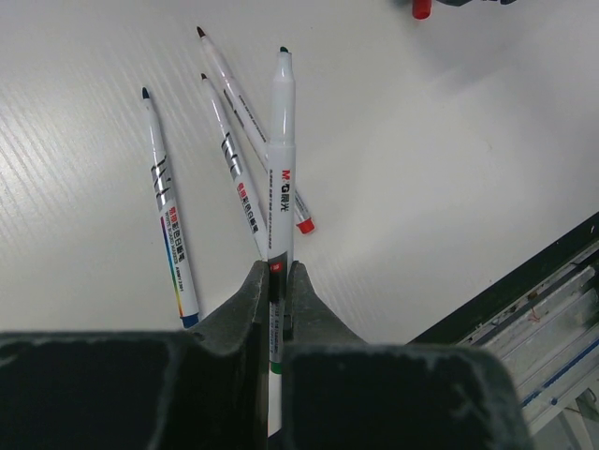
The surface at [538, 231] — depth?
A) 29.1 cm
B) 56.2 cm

A

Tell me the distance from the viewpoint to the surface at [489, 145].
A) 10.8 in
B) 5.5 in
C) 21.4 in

A

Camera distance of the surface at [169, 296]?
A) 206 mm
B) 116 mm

A

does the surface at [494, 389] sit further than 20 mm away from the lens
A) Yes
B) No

A

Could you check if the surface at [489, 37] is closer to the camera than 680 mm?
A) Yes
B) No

A

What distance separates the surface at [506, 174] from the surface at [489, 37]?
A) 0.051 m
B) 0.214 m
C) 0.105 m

C

